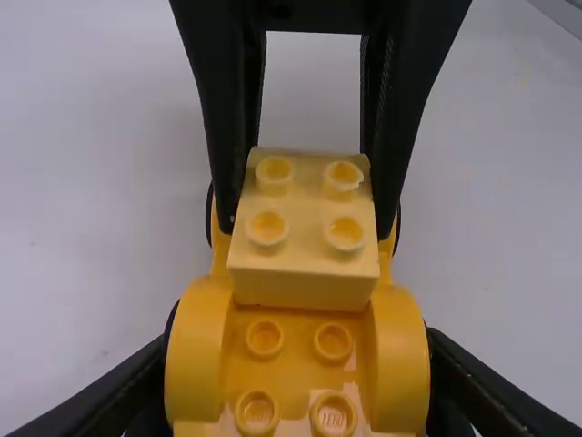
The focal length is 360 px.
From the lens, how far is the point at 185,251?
12.7 centimetres

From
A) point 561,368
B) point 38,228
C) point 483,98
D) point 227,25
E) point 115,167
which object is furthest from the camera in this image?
point 483,98

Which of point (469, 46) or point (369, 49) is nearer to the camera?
point (369, 49)

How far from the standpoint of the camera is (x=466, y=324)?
0.374ft

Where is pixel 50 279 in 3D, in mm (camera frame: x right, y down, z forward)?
(-82, 19, 116)

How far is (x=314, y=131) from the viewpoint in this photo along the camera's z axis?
7.15 inches

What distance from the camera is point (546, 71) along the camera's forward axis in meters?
0.250

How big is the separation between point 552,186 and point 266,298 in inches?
6.00

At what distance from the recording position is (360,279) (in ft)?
0.250

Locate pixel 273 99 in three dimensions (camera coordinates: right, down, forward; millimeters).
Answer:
(-15, -69, 201)

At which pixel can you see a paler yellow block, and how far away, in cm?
(306, 238), 8.0 cm

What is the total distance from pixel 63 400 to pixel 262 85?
4.24 inches

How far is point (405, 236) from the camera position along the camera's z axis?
0.137 metres

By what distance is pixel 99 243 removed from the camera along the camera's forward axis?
127 mm

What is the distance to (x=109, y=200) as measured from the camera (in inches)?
5.57

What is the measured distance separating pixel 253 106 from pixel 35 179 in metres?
0.106

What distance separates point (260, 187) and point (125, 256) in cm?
6.7
